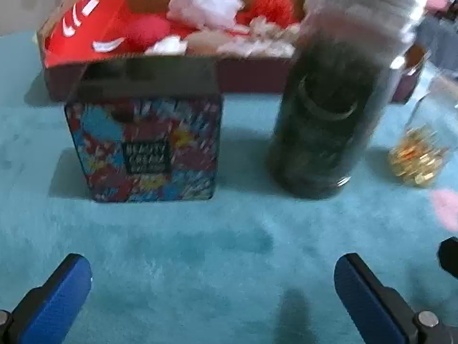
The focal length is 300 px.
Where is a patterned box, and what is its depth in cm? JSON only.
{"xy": [143, 118], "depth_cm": 12.0}
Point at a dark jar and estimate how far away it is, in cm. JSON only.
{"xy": [359, 25], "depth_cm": 10.0}
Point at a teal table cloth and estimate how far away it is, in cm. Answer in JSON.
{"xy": [212, 342], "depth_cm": 10.8}
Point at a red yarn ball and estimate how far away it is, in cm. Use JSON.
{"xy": [276, 5], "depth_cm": 33.8}
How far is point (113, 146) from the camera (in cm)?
12.9
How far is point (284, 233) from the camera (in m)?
0.151
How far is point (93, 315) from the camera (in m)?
0.111
